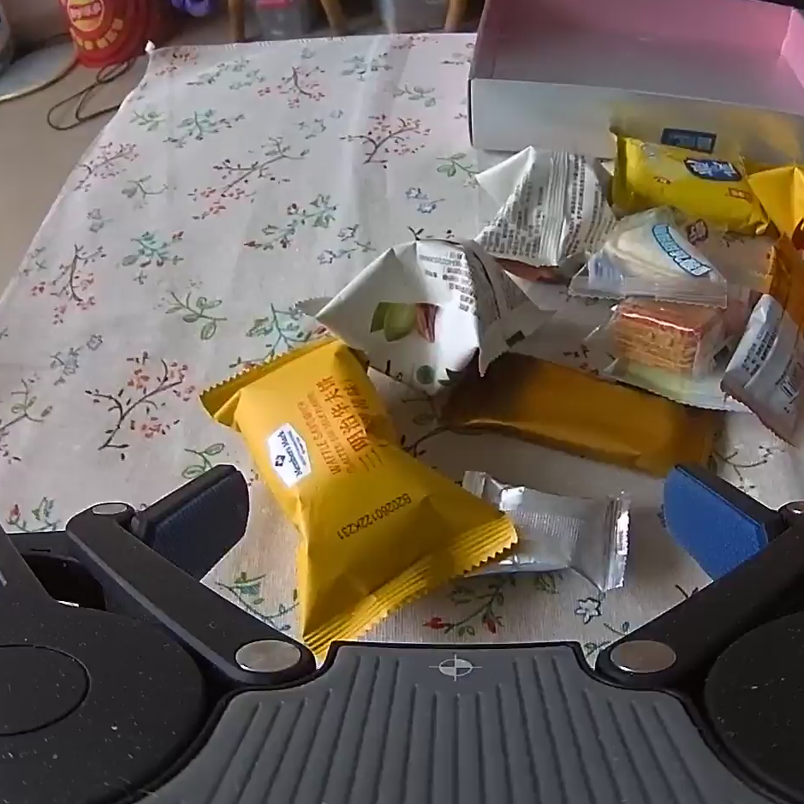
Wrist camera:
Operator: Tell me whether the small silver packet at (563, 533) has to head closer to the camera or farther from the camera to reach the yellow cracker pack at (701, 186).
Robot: Farther
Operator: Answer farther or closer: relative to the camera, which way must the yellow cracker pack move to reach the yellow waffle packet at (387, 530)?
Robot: Closer
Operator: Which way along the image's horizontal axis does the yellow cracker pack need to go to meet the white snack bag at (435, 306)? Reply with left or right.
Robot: Left
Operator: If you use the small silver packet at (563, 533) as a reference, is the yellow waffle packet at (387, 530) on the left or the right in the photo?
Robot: Left
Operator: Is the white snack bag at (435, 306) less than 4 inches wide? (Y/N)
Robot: Y
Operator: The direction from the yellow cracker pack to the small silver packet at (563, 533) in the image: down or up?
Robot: Down
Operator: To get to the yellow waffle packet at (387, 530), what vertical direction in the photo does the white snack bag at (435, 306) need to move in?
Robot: Down
